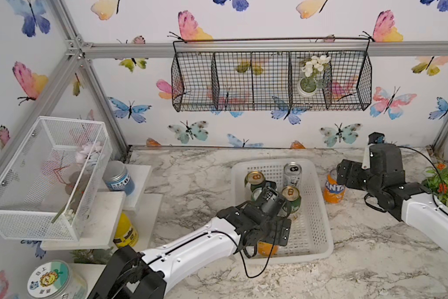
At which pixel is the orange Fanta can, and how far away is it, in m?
(334, 192), 1.023 m
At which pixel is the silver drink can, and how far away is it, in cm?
(292, 170), 97.5 cm
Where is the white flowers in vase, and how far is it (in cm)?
(313, 68), 90.5 cm
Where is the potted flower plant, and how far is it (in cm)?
(439, 181), 92.0 cm
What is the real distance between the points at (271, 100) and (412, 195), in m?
0.624
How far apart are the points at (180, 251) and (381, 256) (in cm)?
65.7
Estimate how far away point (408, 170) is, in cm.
117.5
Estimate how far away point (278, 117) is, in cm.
116.5
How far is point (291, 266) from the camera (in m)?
0.937
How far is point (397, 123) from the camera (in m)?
1.170
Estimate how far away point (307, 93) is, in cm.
97.7
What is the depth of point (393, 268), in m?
0.938
